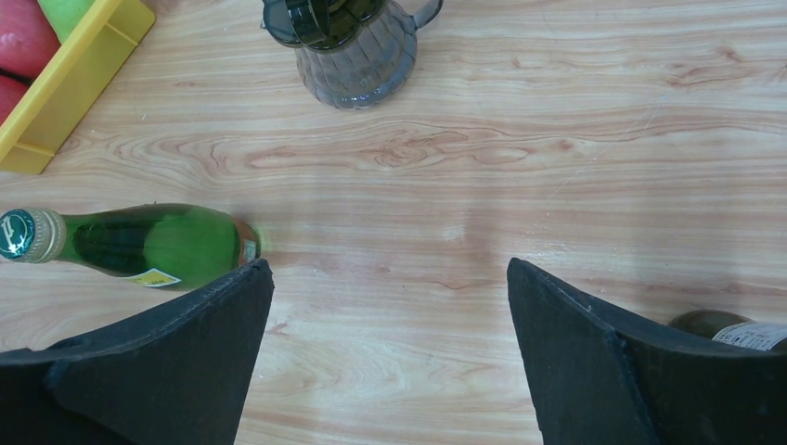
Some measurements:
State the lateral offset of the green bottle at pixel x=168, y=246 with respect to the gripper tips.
0.14 metres to the left
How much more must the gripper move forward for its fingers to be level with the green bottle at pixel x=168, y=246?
0.07 metres
